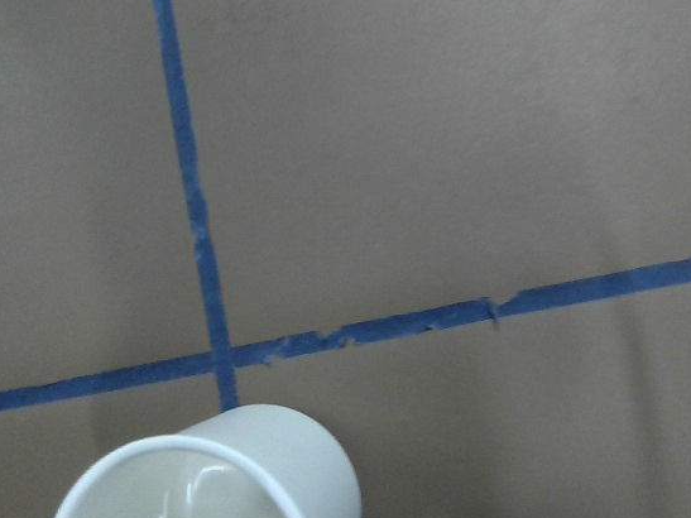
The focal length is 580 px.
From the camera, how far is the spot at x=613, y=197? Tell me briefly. The camera is 244 millimetres from the spot at x=613, y=197.
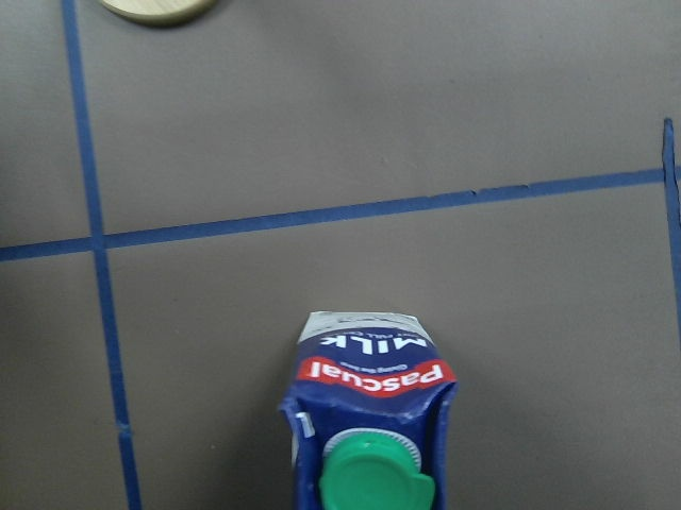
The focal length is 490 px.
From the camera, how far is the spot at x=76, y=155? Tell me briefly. The camera is 346 millimetres from the spot at x=76, y=155.
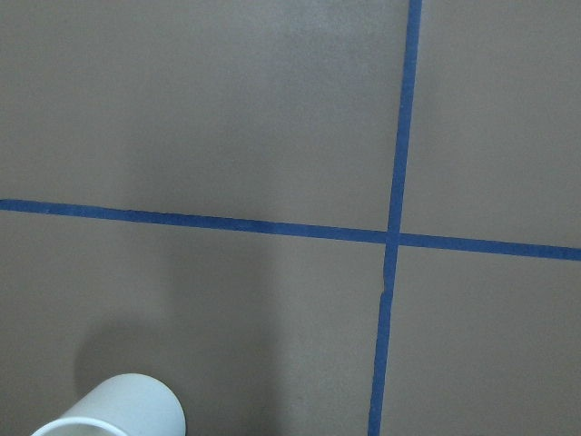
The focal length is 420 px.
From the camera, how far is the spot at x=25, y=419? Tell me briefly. The camera is 360 millimetres from the spot at x=25, y=419.
